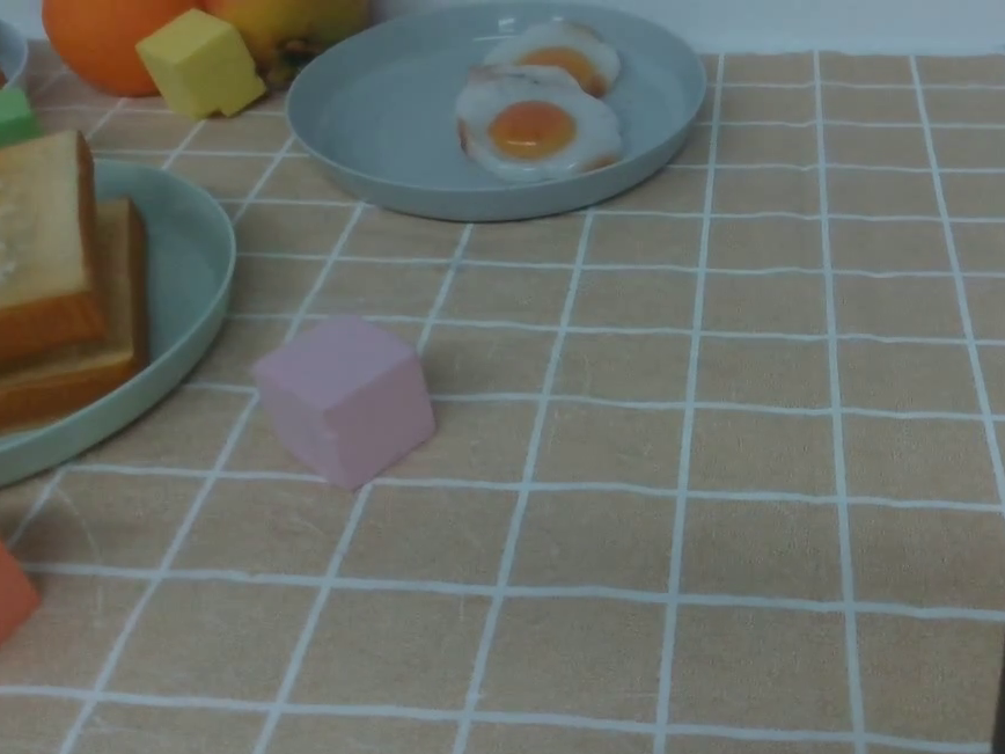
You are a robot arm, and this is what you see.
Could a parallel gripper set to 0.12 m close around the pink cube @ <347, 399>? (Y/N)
Y
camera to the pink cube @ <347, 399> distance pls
The camera is 30.1 cm from the pink cube @ <347, 399>.
